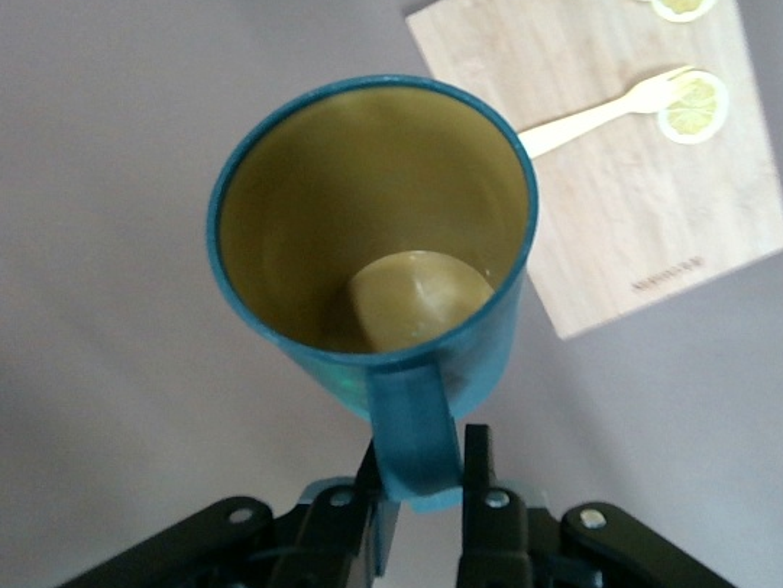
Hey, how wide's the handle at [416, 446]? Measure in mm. That'd be about 18 mm.
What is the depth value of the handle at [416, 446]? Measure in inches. Roughly 4.7 in from the viewpoint.
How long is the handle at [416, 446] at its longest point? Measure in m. 0.032 m.
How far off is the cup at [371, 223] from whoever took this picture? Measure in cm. I'd estimate 19.8 cm.
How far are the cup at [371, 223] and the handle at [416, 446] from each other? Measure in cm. I get 9.7 cm.
